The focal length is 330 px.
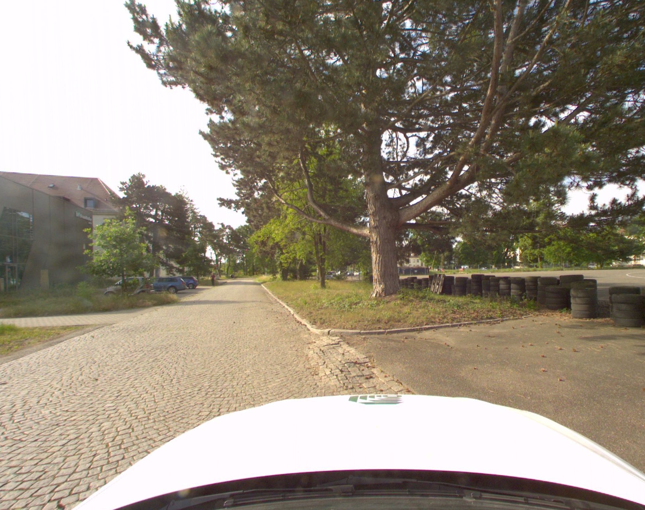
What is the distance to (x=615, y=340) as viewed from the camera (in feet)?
17.5

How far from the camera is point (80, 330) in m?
10.4

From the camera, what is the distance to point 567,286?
9653 millimetres

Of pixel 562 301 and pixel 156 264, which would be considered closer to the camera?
pixel 562 301

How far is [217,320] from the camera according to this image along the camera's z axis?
454 inches

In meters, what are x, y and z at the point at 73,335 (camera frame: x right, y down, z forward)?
(-6.47, 2.13, 9.70)

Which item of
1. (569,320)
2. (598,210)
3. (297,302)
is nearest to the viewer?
(569,320)

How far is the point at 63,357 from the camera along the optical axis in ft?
22.7

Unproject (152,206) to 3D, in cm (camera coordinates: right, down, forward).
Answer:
(-2567, -723, 5564)

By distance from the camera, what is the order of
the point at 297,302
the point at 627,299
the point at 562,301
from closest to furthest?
the point at 627,299 < the point at 562,301 < the point at 297,302

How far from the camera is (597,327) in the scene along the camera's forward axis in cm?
658

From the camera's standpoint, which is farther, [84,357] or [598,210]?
[598,210]

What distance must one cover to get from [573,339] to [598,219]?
745cm

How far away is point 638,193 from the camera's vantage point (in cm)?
914

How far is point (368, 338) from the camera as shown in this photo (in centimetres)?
656

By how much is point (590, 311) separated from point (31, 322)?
18100 mm

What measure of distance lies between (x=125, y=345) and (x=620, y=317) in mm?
11371

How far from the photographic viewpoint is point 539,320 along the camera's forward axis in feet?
25.9

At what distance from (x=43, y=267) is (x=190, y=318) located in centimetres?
3429

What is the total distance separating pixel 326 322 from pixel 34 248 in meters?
39.0

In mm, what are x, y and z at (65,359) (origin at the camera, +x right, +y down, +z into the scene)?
(-4656, 1933, 6760)

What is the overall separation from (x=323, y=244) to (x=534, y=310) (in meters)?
15.3
